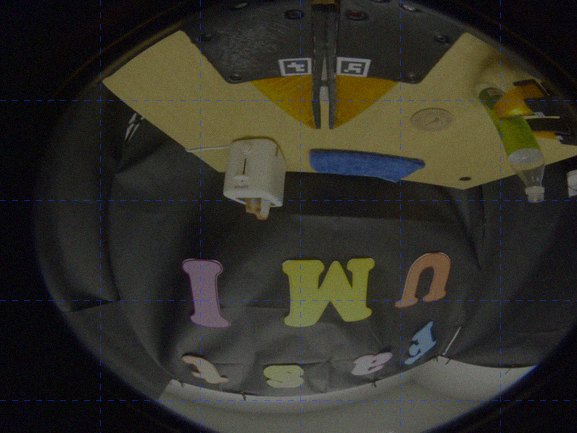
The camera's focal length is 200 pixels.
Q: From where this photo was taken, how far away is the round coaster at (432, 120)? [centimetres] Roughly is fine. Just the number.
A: 25
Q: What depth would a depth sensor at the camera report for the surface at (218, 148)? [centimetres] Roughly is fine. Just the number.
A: 49
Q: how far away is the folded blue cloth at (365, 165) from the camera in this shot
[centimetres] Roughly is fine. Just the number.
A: 51
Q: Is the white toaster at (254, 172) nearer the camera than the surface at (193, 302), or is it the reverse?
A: white toaster at (254, 172)
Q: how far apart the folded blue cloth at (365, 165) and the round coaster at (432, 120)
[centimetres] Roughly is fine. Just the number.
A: 27
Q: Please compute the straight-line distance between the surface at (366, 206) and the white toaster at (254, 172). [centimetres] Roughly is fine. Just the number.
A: 43
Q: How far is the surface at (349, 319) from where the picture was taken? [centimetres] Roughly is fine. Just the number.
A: 63
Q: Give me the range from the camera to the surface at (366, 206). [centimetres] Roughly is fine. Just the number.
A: 65
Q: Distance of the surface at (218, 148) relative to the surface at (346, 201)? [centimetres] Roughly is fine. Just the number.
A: 47
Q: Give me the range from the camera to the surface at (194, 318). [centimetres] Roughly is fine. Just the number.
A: 56
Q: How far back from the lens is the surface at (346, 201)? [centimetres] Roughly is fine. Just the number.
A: 65
